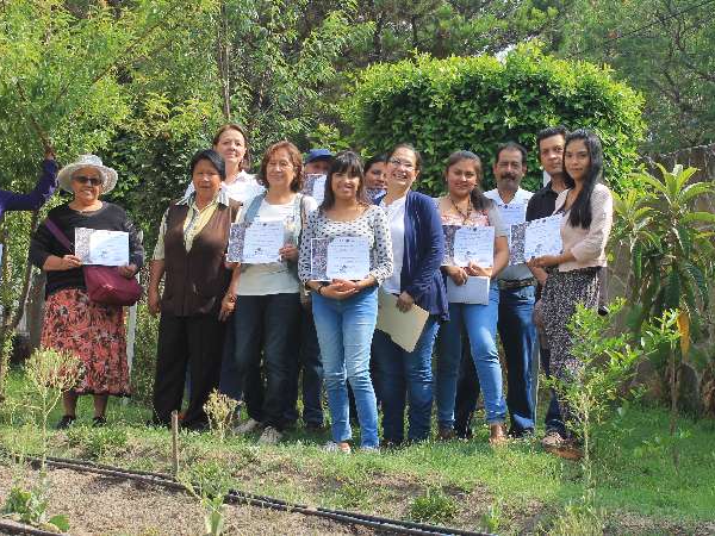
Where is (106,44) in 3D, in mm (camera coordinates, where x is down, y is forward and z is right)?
(-1626, 7592, -1824)

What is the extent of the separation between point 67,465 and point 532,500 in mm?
2614

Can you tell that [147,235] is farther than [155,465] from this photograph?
Yes

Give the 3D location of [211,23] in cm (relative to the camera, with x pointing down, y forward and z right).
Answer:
(-215, 922, -128)

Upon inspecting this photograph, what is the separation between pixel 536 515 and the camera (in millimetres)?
4808

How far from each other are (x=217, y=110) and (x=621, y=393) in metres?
4.45

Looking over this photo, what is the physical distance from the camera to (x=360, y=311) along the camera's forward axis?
6283 mm

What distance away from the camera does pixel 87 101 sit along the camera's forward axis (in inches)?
300

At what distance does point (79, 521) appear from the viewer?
490 centimetres

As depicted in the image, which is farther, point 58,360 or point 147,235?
point 147,235

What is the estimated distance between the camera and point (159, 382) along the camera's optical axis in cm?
726

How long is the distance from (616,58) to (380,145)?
39.8ft

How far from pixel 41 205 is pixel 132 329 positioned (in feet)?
3.85

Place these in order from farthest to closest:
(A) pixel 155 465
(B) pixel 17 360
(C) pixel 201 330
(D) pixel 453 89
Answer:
(B) pixel 17 360
(D) pixel 453 89
(C) pixel 201 330
(A) pixel 155 465

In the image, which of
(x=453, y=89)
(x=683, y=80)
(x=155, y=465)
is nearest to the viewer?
(x=155, y=465)

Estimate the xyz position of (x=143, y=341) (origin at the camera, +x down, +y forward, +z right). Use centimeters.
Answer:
(62, 889, -182)

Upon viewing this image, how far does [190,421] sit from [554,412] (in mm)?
2453

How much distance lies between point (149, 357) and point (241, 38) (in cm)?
416

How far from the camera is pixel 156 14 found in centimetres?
786

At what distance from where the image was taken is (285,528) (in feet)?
15.4

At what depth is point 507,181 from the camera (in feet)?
23.3

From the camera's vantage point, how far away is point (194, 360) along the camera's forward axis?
714 centimetres

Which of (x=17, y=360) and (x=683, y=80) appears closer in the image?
(x=17, y=360)
